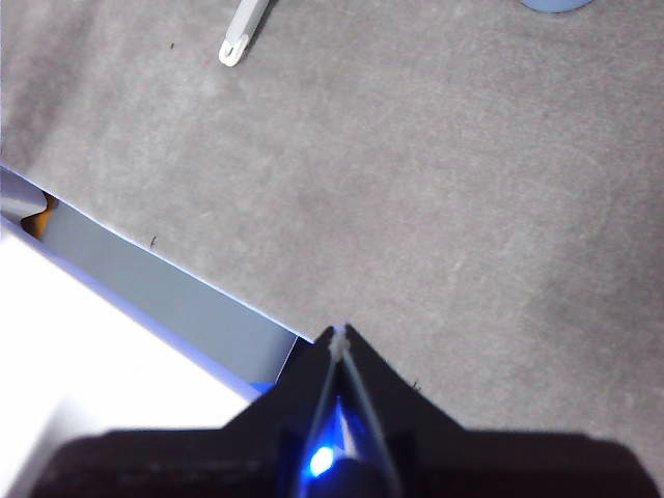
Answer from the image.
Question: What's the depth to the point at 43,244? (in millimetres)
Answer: It's about 423 mm away.

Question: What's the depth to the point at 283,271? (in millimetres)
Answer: It's about 305 mm away.

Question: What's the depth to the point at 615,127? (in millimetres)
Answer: It's about 239 mm away.

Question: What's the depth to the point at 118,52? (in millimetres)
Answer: It's about 402 mm away.

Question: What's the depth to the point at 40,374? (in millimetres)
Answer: It's about 384 mm away.

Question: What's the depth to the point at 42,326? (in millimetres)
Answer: It's about 392 mm away.

